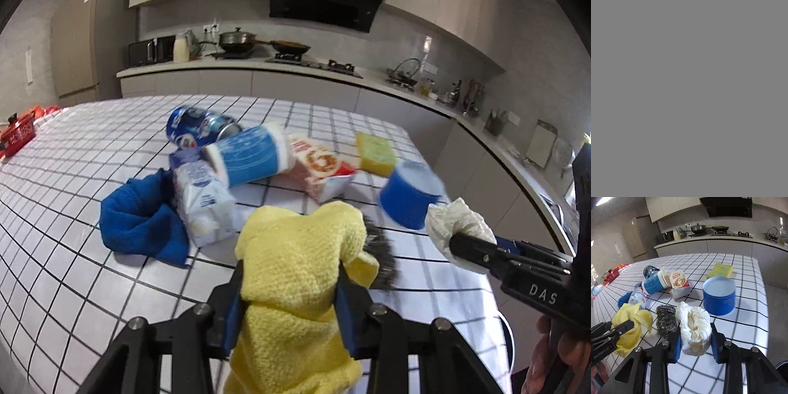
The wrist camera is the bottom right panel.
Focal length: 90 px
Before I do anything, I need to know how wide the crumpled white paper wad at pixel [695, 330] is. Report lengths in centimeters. 3.4 cm
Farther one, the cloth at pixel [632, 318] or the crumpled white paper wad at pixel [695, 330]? the cloth
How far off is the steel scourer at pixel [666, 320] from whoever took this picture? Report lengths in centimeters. 16.3 cm
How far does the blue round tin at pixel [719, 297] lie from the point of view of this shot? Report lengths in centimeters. 16.3 cm
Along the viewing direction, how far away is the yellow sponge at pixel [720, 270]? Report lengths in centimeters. 27.4 cm
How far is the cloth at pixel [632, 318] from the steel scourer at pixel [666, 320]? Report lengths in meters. 0.066 m
